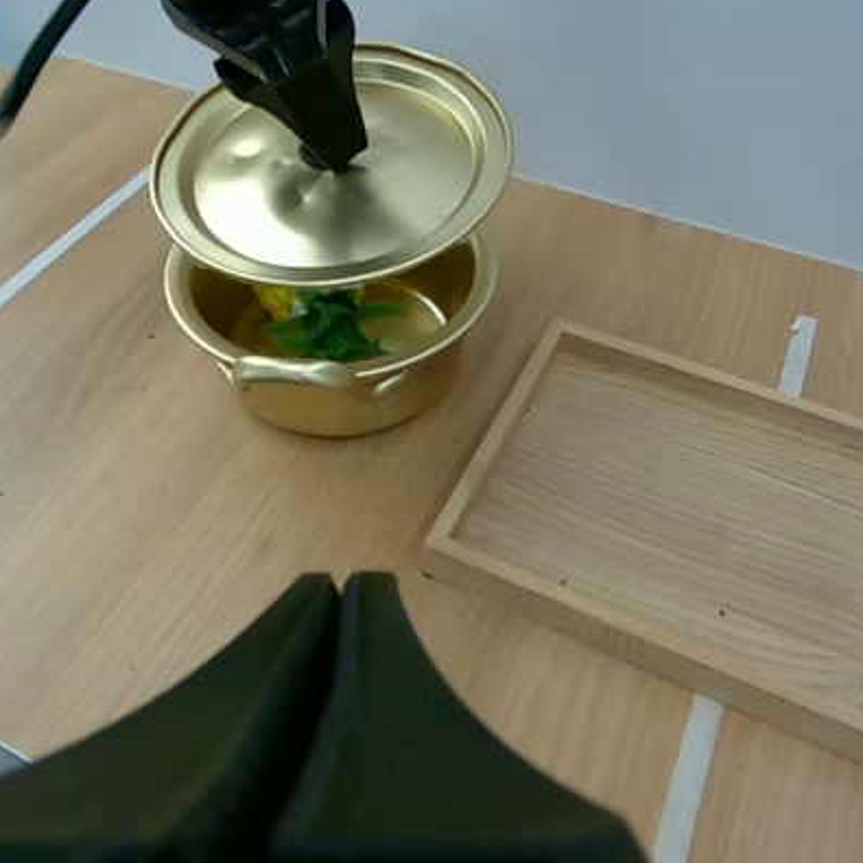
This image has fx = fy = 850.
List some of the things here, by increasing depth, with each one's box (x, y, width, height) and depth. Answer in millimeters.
1. green leafy vegetable: [264, 291, 142, 72], 414 mm
2. gold pot: [164, 234, 334, 203], 481 mm

